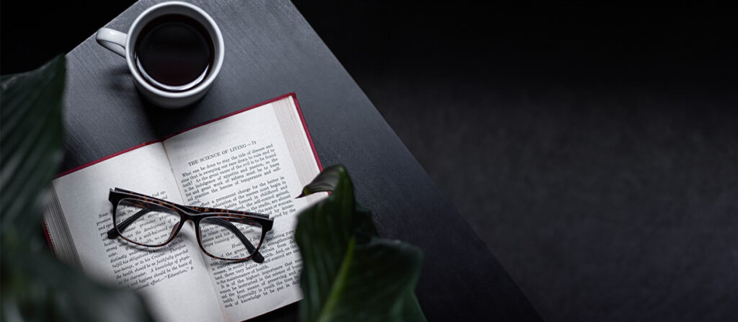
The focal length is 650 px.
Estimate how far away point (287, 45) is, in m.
0.59
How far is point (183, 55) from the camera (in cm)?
52.6
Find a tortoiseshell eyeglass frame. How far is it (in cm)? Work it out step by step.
Position in the image: (194, 219)
Edges: (111, 202), (266, 233)
Size in the image = sqrt((266 - 111)**2 + (233 - 202)**2) = 158 px
Real size ~ 13.4 cm
Distance = focal length * real size / size in the image = 650 * 13.4 / 158 = 55.1 cm
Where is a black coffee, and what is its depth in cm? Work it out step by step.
Position in the image: (174, 52)
Edges: (133, 47), (213, 57)
Size in the image = sqrt((213 - 133)**2 + (57 - 47)**2) = 81 px
Real size ~ 6.5 cm
Distance = focal length * real size / size in the image = 650 * 6.5 / 81 = 52.2 cm
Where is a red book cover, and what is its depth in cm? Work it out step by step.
Position in the image: (187, 130)
Edges: (41, 220), (300, 109)
Size in the image = sqrt((300 - 41)**2 + (220 - 109)**2) = 282 px
Real size ~ 25.1 cm
Distance = focal length * real size / size in the image = 650 * 25.1 / 282 = 57.9 cm
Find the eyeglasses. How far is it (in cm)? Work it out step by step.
Position in the image: (173, 217)
Edges: (114, 213), (263, 239)
Size in the image = sqrt((263 - 114)**2 + (239 - 213)**2) = 151 px
Real size ~ 13.1 cm
Distance = focal length * real size / size in the image = 650 * 13.1 / 151 = 56.4 cm
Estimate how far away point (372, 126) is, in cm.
59.1
